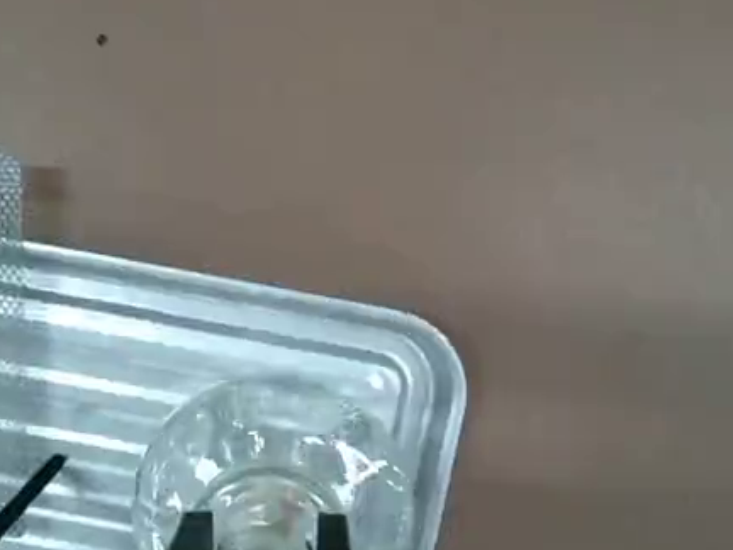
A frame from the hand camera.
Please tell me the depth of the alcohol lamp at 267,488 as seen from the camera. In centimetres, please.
Looks like 16.1 cm.
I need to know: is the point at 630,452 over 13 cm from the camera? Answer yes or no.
Yes.
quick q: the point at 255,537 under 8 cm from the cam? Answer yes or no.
No.
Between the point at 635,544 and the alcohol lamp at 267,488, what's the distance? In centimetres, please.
About 14.9 cm apart.
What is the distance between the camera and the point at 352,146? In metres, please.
Estimated at 0.222 m.
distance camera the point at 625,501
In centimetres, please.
Around 23.6 cm.
